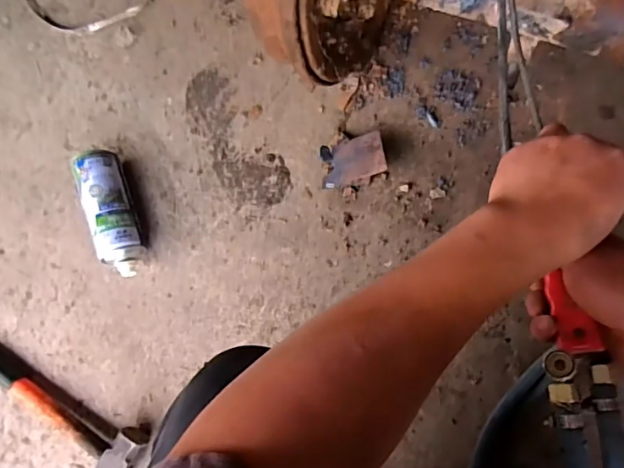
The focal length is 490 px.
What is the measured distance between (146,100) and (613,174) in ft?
2.289

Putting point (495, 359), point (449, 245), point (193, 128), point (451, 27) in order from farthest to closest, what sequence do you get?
point (193, 128) → point (451, 27) → point (495, 359) → point (449, 245)

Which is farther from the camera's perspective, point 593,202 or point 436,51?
point 436,51

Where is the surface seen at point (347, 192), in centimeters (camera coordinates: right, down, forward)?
(5.2, -5.9, 70.9)

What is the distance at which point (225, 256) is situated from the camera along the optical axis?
2.438ft

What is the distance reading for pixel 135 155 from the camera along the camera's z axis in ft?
2.634

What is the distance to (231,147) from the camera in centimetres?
76.7

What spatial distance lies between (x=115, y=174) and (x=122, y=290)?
0.172m

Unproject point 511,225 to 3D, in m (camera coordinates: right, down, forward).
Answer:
(0.125, -0.005, 0.295)

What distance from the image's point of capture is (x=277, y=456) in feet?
0.764

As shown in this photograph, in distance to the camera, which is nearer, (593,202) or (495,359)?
(593,202)

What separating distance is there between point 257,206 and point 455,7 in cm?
37.5

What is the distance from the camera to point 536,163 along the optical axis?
1.076 ft

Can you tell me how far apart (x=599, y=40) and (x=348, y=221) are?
372 mm

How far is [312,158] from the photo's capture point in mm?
731

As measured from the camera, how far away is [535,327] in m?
0.365

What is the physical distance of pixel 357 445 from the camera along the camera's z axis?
9.92 inches

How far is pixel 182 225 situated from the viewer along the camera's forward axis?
76.9 cm

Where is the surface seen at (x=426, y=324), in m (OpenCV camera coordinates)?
(0.065, 0.051, 0.270)

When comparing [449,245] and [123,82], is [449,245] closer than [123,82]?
Yes

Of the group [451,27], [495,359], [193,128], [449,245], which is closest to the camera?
[449,245]

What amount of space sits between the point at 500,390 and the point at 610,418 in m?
0.298

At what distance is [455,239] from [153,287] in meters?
0.571
